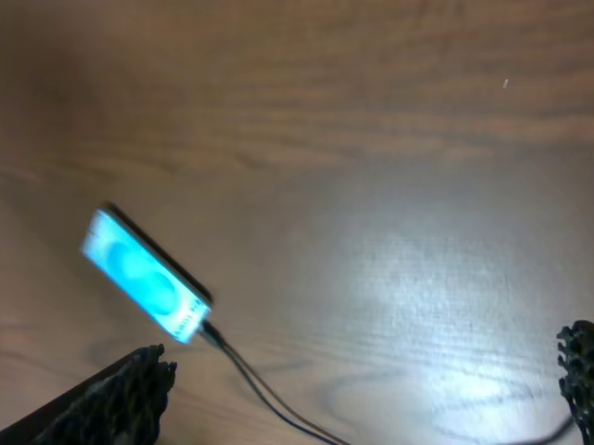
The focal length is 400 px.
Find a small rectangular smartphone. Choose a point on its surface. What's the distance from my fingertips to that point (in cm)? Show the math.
Where the fingertips would meet: pixel (348, 368), depth ≈ 9.5 cm
Small rectangular smartphone: pixel (120, 249), depth ≈ 39.6 cm
Forward = object depth − fingertip depth = 39.6 − 9.5 = 30.1 cm
Right of the fingertips ≈ -22.6 cm
Down from the fingertips ≈ -0.7 cm
Total distance = √(forward² + right² + down²) = √(30.1² + (-22.6)² + (-0.7)²) = 37.6 cm
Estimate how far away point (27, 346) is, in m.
0.518
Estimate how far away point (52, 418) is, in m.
0.065
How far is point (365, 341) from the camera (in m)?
0.338
